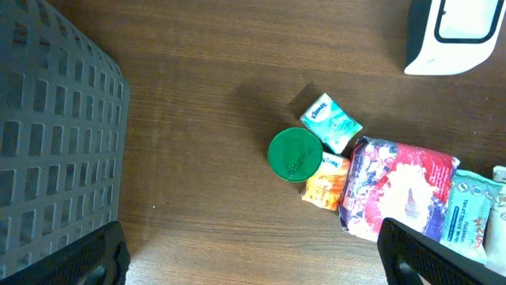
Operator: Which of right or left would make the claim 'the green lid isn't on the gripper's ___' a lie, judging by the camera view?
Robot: Right
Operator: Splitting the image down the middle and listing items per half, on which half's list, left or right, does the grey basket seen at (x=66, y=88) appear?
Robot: Left
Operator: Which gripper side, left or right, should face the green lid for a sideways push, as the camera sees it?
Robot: Right
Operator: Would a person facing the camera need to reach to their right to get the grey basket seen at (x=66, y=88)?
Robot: Yes
